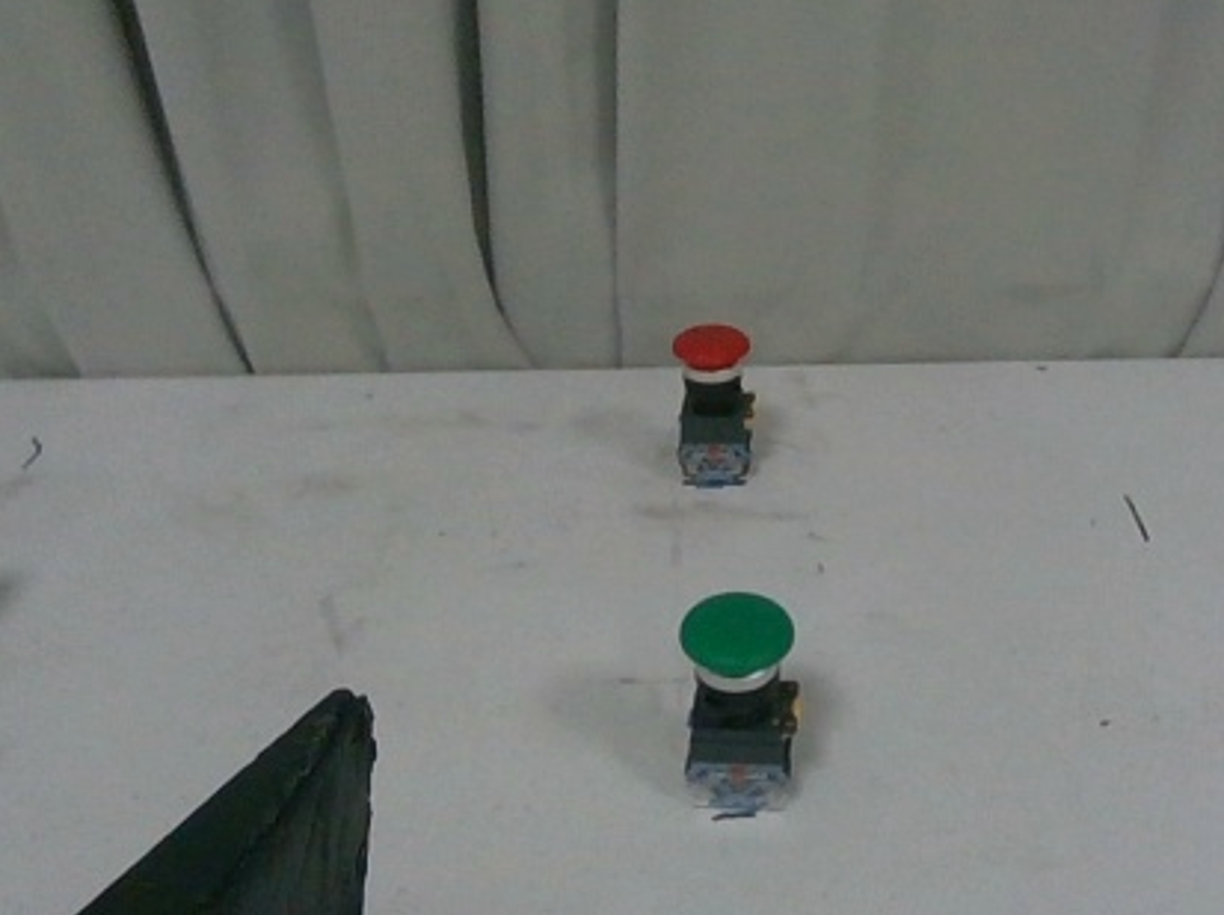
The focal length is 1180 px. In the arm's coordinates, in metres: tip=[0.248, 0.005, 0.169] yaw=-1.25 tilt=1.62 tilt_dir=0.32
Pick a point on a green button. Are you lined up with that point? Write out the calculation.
Green button: pixel (736, 700)
Where the gripper would land if lowered straight down: below the image
Error right in the image ~ -0.005 m
Error up in the image ~ 0.229 m
Image right, in the arm's axes = (cos(yaw), sin(yaw)) = (cos(-1.25), sin(-1.25)) = (0.315, -0.949)
Image up, in the arm's axes = (-sin(yaw), cos(yaw)) = (0.949, 0.315)
Move = error right * image right + error up * image up = -0.005 * (0.315, -0.949) + 0.229 * (0.949, 0.315) = (0.216, 0.077) m
Target = tip + move = (0.248, 0.005) + (0.216, 0.077) = (0.464, 0.082) m
Distance to move = sqrt(0.216**2 + 0.077**2) = 0.229 m
Lined up (within 0.02 m)? 0.229 >= 0.02, so no
